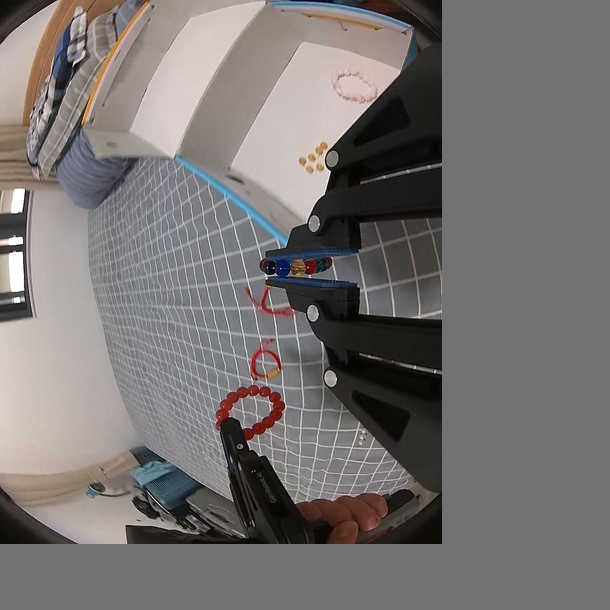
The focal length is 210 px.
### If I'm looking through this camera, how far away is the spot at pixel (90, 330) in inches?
36.2 in

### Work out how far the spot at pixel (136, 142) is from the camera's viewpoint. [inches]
11.5 in

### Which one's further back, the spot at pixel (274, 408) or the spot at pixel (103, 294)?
the spot at pixel (103, 294)

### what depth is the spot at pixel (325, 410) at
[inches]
9.9 in

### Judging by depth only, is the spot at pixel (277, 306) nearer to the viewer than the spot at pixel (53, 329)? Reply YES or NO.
YES

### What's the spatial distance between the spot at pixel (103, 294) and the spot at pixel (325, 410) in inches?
38.2 in

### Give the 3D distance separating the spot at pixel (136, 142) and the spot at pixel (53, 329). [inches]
40.0 in

